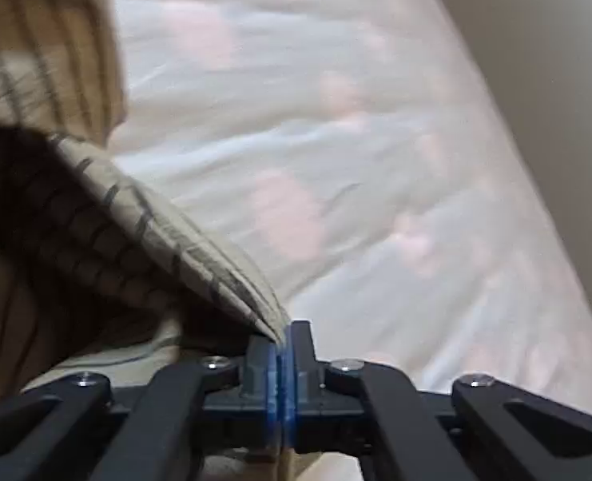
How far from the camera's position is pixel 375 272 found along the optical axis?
0.484 meters

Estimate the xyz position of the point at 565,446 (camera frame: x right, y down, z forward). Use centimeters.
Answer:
(3.8, 3.0, 7.4)

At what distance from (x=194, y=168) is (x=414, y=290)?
0.253 meters

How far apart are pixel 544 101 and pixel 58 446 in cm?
192.1

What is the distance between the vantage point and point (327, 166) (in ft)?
1.579

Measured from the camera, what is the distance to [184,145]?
358 millimetres

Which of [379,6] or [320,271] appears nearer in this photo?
[320,271]

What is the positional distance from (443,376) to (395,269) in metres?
0.105

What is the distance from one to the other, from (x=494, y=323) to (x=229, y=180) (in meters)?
0.405

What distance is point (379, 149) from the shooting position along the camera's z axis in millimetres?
574

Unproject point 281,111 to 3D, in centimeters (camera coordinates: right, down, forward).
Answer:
(-1.1, -10.1, 45.7)

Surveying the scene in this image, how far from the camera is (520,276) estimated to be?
80.9 centimetres

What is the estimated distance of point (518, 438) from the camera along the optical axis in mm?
72

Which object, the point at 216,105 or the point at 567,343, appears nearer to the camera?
the point at 216,105

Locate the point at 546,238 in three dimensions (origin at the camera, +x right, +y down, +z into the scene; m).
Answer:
(0.464, 0.003, 1.035)

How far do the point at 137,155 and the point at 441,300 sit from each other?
34.9cm

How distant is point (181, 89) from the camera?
14.58 inches

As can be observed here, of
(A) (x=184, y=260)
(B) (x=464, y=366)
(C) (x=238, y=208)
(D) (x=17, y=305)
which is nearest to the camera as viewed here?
(A) (x=184, y=260)

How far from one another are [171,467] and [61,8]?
0.490ft

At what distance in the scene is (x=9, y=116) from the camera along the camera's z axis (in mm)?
154

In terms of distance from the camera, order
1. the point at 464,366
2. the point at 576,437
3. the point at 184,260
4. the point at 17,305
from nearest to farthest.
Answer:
the point at 576,437
the point at 184,260
the point at 17,305
the point at 464,366

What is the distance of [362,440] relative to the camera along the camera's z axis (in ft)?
0.312

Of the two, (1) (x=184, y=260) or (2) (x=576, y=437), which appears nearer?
(2) (x=576, y=437)
